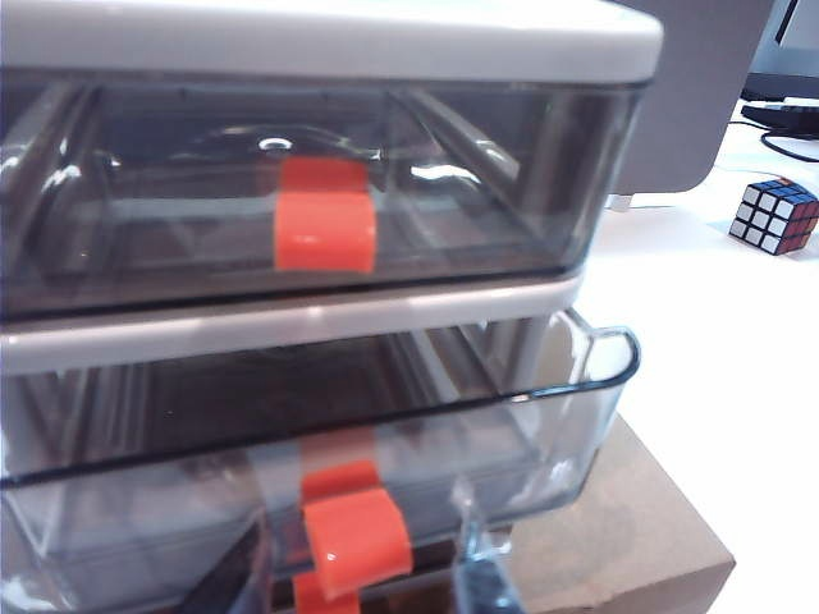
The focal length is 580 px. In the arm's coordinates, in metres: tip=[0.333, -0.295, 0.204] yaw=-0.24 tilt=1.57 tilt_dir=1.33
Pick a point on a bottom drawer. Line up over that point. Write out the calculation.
Bottom drawer: pixel (126, 504)
Where the gripper would land: (360, 585)
Error right in the picture ~ -0.052 m
Error up in the picture ~ 0.023 m
Picture right, in the arm's axes = (cos(yaw), sin(yaw)) = (cos(-0.24), sin(-0.24)) = (0.971, -0.238)
Picture up, in the arm's axes = (-sin(yaw), cos(yaw)) = (0.238, 0.971)
Move = error right * picture right + error up * picture up = -0.052 * (0.971, -0.238) + 0.023 * (0.238, 0.971) = (-0.045, 0.035) m
Goal = tip + move = (0.333, -0.295) + (-0.045, 0.035) = (0.288, -0.260) m
Distance to move = sqrt((-0.045)**2 + 0.035**2) = 0.057 m
Already lined up (within 0.02 m)? 0.057 >= 0.02, so no
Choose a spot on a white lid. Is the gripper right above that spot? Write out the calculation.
White lid: pixel (570, 41)
Where the gripper would land: (360, 585)
Error right in the picture ~ 0.031 m
Error up in the picture ~ 0.056 m
Picture right, in the arm's axes = (cos(yaw), sin(yaw)) = (cos(-0.24), sin(-0.24)) = (0.971, -0.238)
Picture up, in the arm's axes = (-sin(yaw), cos(yaw)) = (0.238, 0.971)
Move = error right * picture right + error up * picture up = 0.031 * (0.971, -0.238) + 0.056 * (0.238, 0.971) = (0.043, 0.047) m
Goal = tip + move = (0.333, -0.295) + (0.043, 0.047) = (0.376, -0.248) m
Distance to move = sqrt(0.043**2 + 0.047**2) = 0.064 m
Lined up (within 0.02 m)? 0.064 >= 0.02, so no
